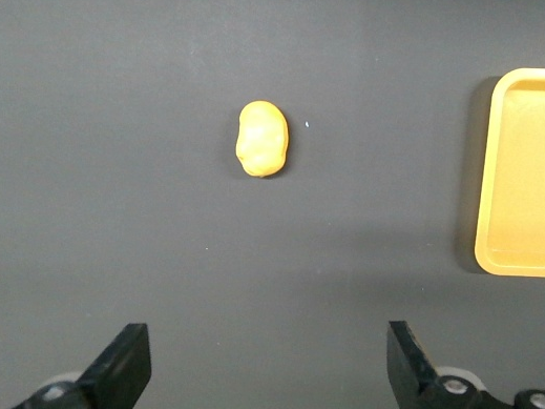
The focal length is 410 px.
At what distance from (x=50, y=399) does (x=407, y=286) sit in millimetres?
522

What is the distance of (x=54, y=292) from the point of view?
611 mm

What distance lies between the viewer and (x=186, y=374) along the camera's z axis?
619 millimetres

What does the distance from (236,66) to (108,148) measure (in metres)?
0.206

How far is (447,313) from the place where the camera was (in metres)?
0.564

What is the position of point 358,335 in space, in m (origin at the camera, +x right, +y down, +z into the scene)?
(0.124, 0.189, 0.583)

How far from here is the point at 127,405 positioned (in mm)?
137

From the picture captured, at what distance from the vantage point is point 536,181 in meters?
0.516

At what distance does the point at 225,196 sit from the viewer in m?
0.560

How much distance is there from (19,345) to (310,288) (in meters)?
0.447

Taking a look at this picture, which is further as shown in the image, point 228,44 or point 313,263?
point 313,263

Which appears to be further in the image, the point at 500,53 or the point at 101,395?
the point at 500,53

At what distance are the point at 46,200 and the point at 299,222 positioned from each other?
355mm

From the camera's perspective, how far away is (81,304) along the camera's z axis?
61.1 centimetres

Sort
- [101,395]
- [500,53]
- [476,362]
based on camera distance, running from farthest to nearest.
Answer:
[476,362] → [500,53] → [101,395]

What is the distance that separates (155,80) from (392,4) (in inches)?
12.49

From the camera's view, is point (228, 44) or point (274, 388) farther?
point (274, 388)

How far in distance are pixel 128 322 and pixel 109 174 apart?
218 mm

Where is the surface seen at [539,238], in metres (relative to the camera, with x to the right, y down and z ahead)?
(0.362, 0.046, 0.530)

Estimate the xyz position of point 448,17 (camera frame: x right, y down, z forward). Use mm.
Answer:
(221, -234, 489)

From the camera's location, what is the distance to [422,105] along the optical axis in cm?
51.3

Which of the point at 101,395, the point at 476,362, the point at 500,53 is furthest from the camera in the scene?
the point at 476,362

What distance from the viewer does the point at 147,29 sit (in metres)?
0.525
